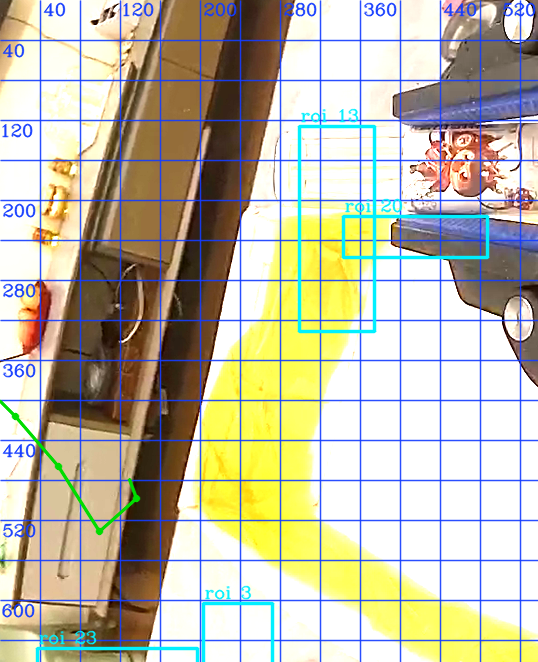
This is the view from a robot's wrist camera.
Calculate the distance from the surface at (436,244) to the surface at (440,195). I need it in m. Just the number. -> 0.014
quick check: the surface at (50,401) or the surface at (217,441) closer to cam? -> surface at (217,441)
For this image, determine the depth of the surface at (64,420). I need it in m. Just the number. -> 1.511
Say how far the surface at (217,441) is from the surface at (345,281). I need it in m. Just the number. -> 0.155
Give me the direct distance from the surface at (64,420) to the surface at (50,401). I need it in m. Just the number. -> 0.073
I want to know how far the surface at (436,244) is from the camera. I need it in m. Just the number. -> 0.102
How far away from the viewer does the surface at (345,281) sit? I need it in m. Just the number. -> 0.442
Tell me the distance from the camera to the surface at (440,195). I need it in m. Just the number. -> 0.110
